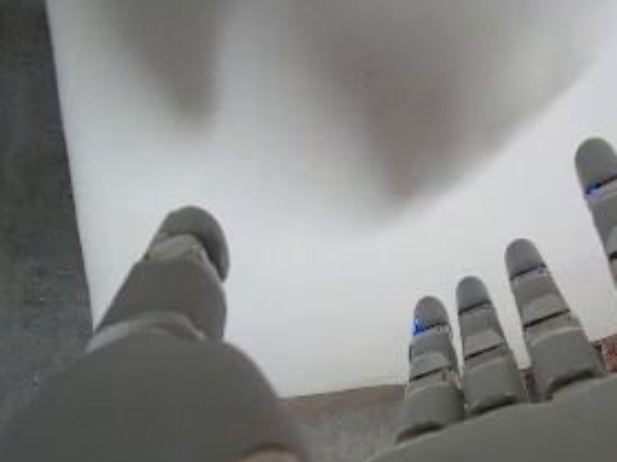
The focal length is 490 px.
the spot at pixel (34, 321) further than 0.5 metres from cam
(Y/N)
Y.
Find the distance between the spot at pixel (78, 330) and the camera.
0.841 metres.
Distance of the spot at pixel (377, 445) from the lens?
0.878 metres.
